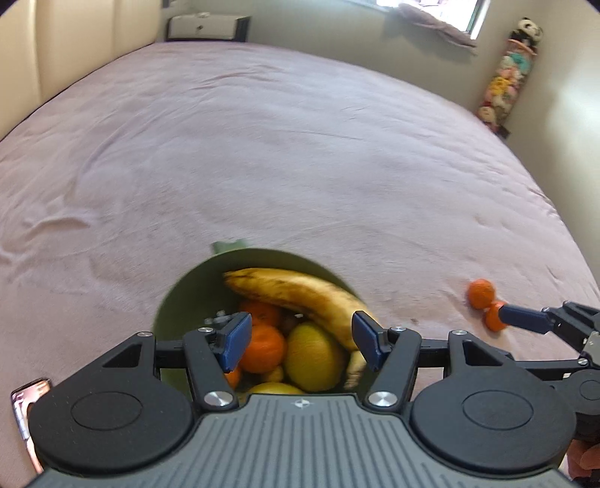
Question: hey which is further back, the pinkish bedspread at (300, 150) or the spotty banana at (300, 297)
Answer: The pinkish bedspread, it's more distant.

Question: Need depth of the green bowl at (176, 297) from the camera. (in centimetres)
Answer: Approximately 21.7 centimetres.

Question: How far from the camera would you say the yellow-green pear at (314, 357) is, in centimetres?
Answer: Depth: 23.2 centimetres.

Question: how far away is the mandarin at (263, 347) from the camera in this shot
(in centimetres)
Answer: It's 23.3 centimetres away.

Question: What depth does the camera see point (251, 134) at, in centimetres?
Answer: Close to 53.8 centimetres.

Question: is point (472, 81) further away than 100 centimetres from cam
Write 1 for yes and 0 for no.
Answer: 1

